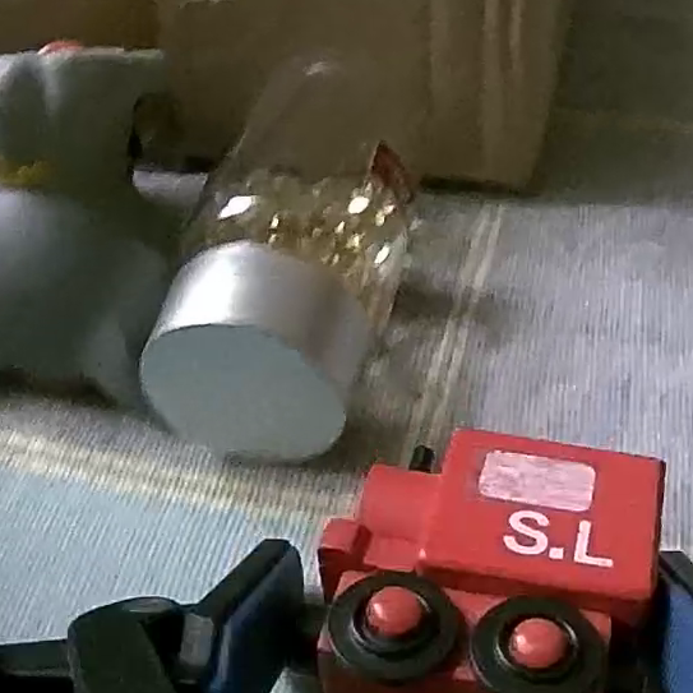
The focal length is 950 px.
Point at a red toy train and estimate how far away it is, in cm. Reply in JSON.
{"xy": [489, 591], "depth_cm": 12.4}
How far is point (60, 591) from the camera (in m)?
0.16
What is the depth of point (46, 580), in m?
0.16
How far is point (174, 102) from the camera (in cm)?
23.7
